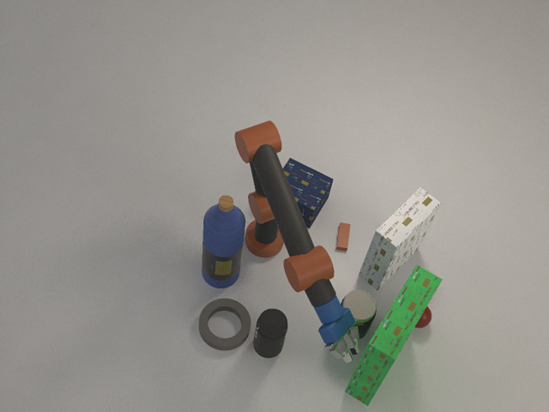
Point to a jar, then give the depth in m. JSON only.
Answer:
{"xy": [270, 333], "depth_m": 1.721}

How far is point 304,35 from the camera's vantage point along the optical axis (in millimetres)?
2334

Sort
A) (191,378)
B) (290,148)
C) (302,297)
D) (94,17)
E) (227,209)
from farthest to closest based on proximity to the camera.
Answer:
(94,17), (290,148), (302,297), (191,378), (227,209)

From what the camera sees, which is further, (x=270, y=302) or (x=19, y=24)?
(x=19, y=24)

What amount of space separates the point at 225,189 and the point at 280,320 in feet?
1.438

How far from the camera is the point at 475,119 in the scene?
2233 mm

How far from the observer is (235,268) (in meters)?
1.848

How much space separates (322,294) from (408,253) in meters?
0.378

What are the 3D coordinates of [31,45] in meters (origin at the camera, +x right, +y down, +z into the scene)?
(-0.651, -0.428, 2.226)

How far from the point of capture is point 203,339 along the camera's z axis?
6.008ft

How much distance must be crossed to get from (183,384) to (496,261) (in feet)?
2.643

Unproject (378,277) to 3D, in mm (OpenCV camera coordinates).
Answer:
(238, 163, 1896)

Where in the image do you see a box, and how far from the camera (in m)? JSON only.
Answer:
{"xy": [399, 238], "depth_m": 1.772}

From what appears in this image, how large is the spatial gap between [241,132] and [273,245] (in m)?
0.324

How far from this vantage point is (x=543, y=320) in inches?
76.34

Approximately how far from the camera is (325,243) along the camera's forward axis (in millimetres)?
1994

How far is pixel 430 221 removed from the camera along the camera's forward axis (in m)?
1.878

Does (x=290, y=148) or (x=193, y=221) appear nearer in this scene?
(x=193, y=221)

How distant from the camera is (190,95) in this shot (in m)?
2.188
